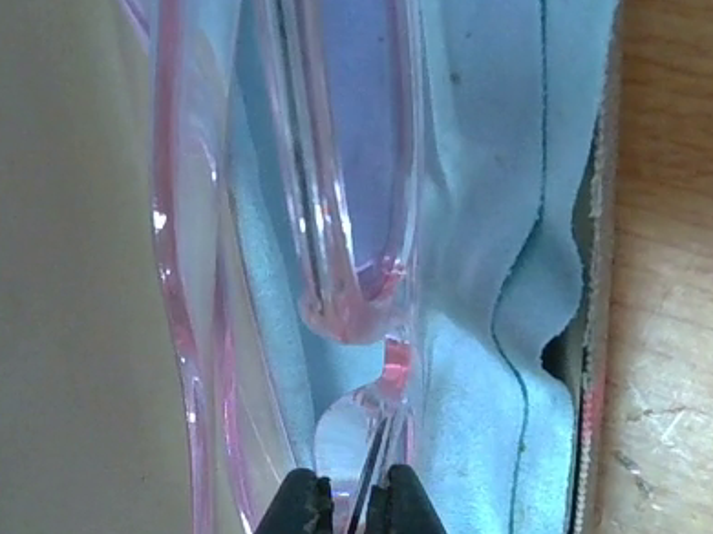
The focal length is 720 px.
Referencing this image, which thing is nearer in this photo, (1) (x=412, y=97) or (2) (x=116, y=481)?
(1) (x=412, y=97)

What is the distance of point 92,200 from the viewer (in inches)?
4.60

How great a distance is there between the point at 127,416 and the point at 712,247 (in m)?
0.097

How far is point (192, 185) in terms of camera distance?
12.2 centimetres

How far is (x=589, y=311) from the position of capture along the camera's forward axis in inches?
4.22

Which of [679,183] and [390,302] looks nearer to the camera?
[679,183]

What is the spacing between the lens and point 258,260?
12.3 cm

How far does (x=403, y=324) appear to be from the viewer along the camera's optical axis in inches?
4.66

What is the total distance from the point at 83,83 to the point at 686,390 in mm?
104

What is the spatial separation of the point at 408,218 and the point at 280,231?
0.88 inches

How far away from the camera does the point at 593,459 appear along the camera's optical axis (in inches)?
4.73

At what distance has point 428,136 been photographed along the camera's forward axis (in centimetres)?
10.5

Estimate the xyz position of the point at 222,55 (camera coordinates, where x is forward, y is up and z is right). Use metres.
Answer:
(0.110, 0.033, -0.021)

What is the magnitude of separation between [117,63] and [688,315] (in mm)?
97

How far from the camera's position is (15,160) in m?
0.105

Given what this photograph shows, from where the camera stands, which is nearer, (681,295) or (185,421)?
(681,295)

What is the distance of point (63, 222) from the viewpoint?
113 millimetres

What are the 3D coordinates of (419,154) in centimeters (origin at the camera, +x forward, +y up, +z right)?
(10.6, 1.7, 0.9)

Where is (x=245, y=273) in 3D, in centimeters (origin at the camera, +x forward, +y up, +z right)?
(12.5, -0.1, -1.9)

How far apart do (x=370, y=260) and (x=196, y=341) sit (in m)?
0.039

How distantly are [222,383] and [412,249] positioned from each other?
0.048m
